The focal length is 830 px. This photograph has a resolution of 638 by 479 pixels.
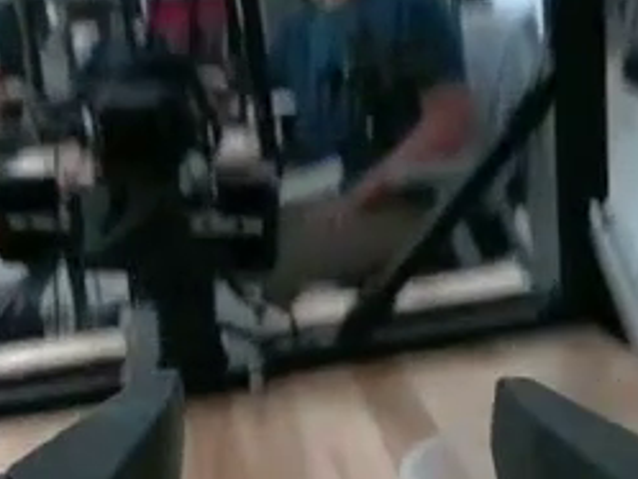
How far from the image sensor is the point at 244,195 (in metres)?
0.531

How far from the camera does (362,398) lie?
2.225 ft

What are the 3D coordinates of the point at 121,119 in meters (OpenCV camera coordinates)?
(-0.126, -0.076, 0.526)

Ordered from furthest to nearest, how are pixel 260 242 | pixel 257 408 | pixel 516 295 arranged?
pixel 516 295, pixel 257 408, pixel 260 242

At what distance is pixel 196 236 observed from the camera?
533 mm

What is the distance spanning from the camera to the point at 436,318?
77.6 centimetres

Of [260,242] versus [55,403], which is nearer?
[260,242]

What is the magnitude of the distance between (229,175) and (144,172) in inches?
2.22

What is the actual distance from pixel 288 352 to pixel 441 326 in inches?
5.70

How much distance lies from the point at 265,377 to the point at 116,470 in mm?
664

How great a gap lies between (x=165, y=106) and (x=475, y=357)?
1.180ft

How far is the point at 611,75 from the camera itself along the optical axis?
0.716 m

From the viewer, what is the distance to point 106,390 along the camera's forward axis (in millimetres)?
722

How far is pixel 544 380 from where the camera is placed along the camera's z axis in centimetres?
67.5

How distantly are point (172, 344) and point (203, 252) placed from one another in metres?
0.207

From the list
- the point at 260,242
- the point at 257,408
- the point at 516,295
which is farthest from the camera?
the point at 516,295

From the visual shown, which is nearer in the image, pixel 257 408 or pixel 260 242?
pixel 260 242

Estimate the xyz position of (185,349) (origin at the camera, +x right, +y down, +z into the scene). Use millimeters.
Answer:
(-117, 97, 718)

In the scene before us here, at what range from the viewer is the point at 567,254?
757mm

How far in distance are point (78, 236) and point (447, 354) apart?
35.7 cm

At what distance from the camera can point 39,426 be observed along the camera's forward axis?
69.0 centimetres

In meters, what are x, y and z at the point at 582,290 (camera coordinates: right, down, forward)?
(0.238, 0.047, 0.765)
